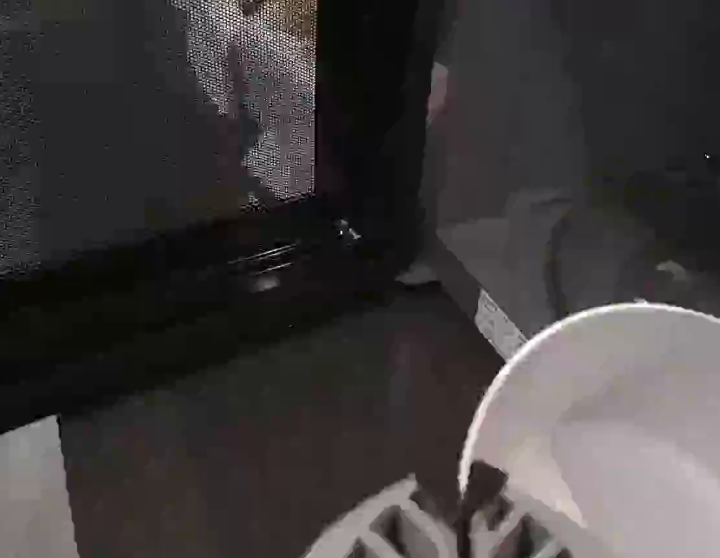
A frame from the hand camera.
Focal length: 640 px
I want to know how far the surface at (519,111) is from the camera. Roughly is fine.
382 millimeters from the camera.
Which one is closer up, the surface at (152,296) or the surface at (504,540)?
The surface at (504,540) is closer.
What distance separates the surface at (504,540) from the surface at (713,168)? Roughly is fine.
roughly 513 millimeters
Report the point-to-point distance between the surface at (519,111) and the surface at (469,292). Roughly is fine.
About 116 millimeters apart.
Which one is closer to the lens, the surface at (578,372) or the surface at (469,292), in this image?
The surface at (578,372) is in front.
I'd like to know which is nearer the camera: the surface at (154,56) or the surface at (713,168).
The surface at (154,56) is in front.
